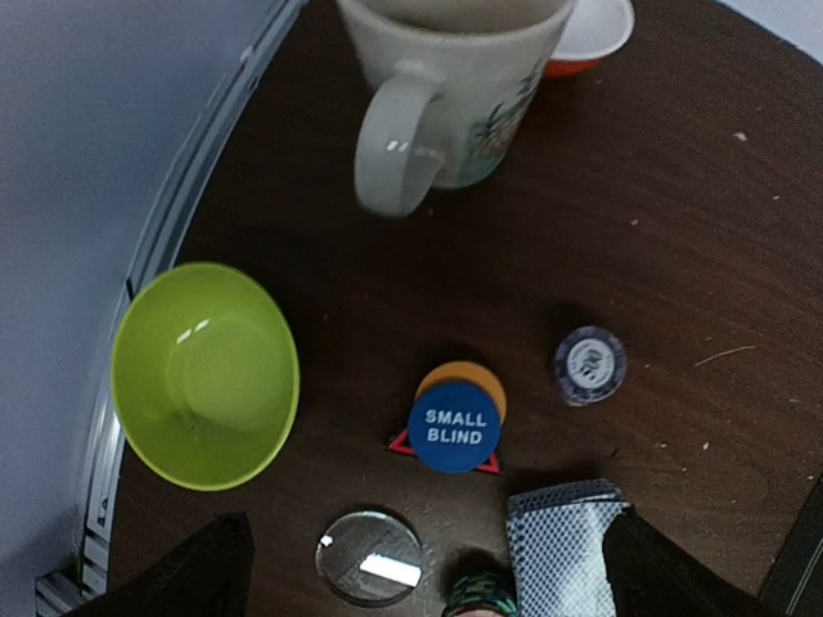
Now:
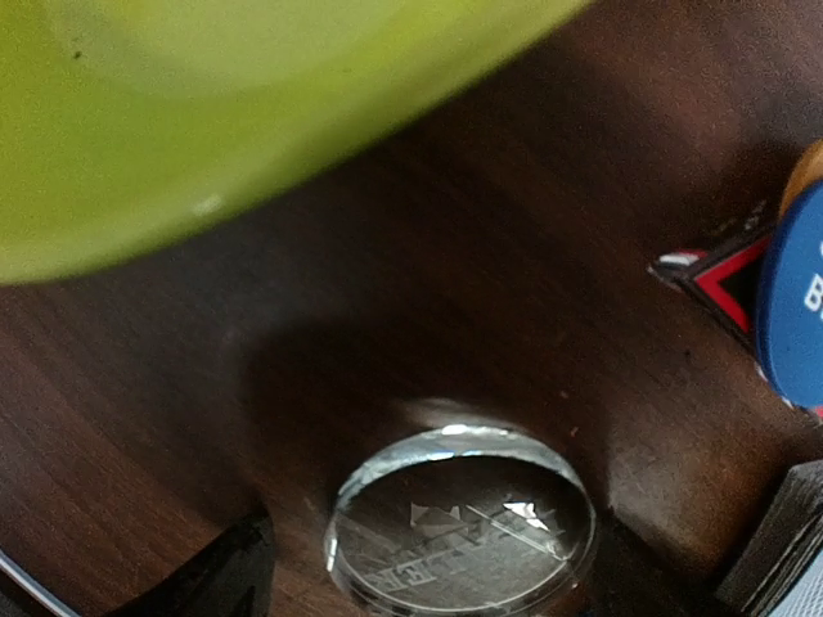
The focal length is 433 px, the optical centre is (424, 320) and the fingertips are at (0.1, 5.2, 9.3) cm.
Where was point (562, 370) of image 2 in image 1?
[370, 487]
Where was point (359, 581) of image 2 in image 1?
[331, 584]
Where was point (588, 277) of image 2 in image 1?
[363, 455]
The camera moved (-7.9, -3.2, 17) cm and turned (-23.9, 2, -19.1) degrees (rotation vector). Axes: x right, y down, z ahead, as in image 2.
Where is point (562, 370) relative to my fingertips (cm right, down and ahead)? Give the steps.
In image 1: (370, 487)
Lens distortion: small
With the camera's turn undone = (370, 487) rotated by (23.9, -2, 19.1) degrees = (338, 275)
Shift in x = 338 - 562 = -224 px
Pixels from centre = 338 - 424 = -86 px
Depth = (focal length · move right - pixels from centre · move ahead) / shift = (433 · (-7.9) - (-86) · 17) / (-224) = (-3420.7 - (-1462)) / (-224) = -1958.7 / (-224) = 8.7 cm
Right of the camera = (x - centre x) · depth / focal length = (562 - 424) · 8.7 / 433 = 2.8 cm
Down from the camera = (y - centre y) · depth / focal length = (370 - 320) · 8.7 / 433 = 1.0 cm
From the fingertips = (right, down, depth) - fingertips = (2.8, 1.0, 8.7) - (0.1, 5.2, 9.3) = (2.7, -4.2, -0.6) cm
Would the fingertips close on that exact spot? no
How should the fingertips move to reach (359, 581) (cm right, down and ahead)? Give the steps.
In image 1: (331, 584)
Lens distortion: too large to triangulate
Estimated depth ≈ 8.7 cm
Right of the camera ≈ -1.5 cm
Down from the camera ≈ 6.0 cm
From the fingertips = (right, down, depth) - fingertips = (-1.5, 6.0, 8.7) - (0.1, 5.2, 9.3) = (-1.6, 0.8, -0.6) cm
Would the fingertips close on that exact spot? yes
